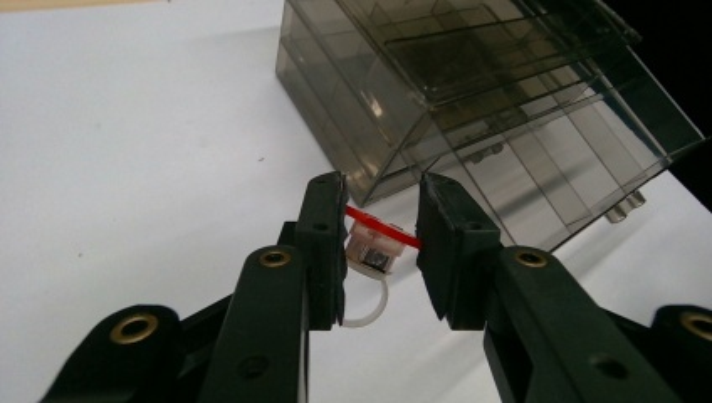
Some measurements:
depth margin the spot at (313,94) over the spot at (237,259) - 3.6 cm.
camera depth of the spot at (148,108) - 24.5 cm.
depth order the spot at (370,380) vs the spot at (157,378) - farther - The spot at (370,380).
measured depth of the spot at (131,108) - 24.1 cm.
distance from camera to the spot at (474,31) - 22.1 cm.
